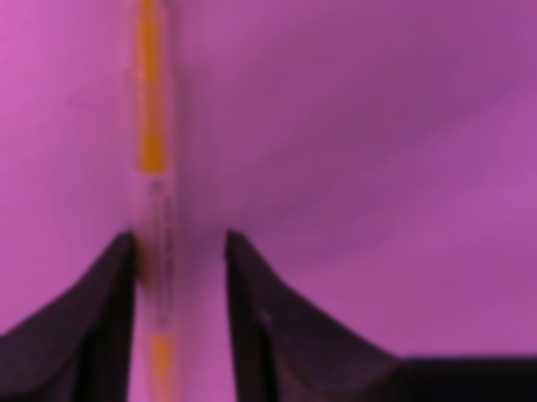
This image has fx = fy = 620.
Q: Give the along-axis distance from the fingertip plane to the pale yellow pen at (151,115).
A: Approx. 0.5 inches
